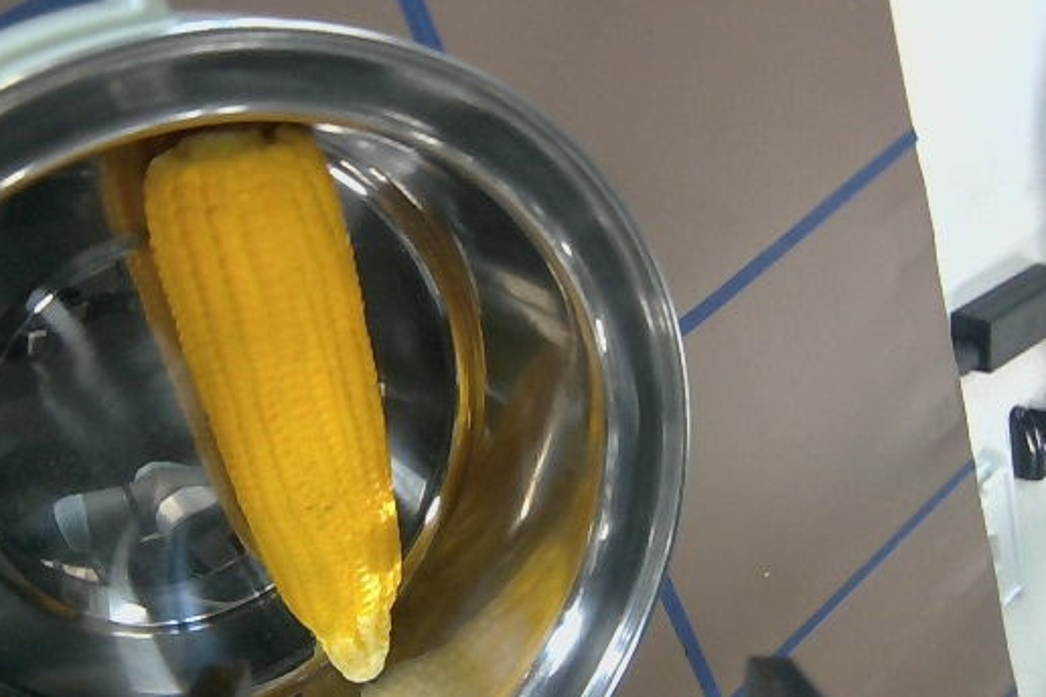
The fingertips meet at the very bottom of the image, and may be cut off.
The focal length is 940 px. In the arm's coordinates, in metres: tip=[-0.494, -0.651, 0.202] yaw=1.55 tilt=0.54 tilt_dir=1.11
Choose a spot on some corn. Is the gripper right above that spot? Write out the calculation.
Corn: pixel (254, 260)
Going straight down, the gripper lands at: (271, 457)
Error right in the picture ≈ -0.002 m
Error up in the picture ≈ 0.055 m
Picture right, in the arm's axes = (cos(yaw), sin(yaw)) = (cos(1.55), sin(1.55)) = (0.021, 1.000)
Picture up, in the arm's axes = (-sin(yaw), cos(yaw)) = (-1.000, 0.021)
Move = error right · picture right + error up · picture up = -0.002 · (0.021, 1.000) + 0.055 · (-1.000, 0.021) = (-0.055, -0.001) m
Goal = tip + move = (-0.494, -0.651) + (-0.055, -0.001) = (-0.549, -0.652) m
Distance to move = √((-0.055)² + (-0.001)²) = 0.055 m
Lined up (within 0.02 m)? 0.055 ≥ 0.02, so no
